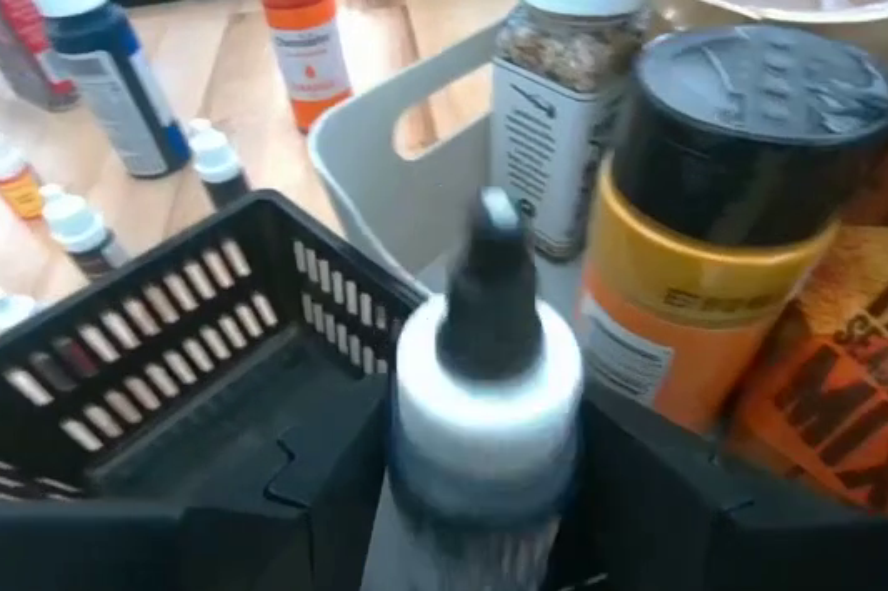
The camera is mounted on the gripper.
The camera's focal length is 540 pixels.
Operator question: is the black-lidded orange jar near (708, 217) on the right of the gripper?
Answer: Yes.
Operator question: is the seasoning packet near (885, 350) on the right of the gripper?
Answer: Yes.
Operator question: is the black basket near (160, 385) on the right of the gripper?
Answer: No.
Forward gap along the approach axis between gripper tips and the black basket near (160, 385)? (in centimeters)
Answer: 7.3
Which way and how far, on each of its three axes, should the hand travel to reach the small dropper bottle near (487, 357)? (in centimeters)
Answer: left by 0.4, up by 2.2 and back by 2.7
